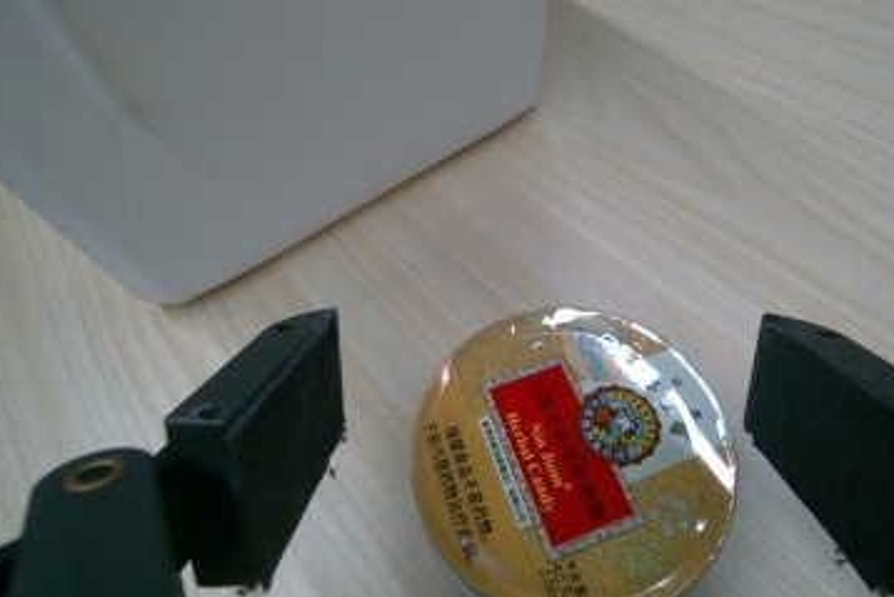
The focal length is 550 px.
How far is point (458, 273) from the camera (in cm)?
17.6
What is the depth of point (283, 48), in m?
0.130
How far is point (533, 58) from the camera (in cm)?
19.1
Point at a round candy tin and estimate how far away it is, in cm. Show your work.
Pixel: (575, 473)
Endpoints: (415, 452), (732, 452)
Span in pixels = 732 − 415 = 317 px
Real span ≈ 6.7 cm
Distance from the camera = focal length × real span / span in pixels = 550 × 6.7 / 317 = 11.6 cm
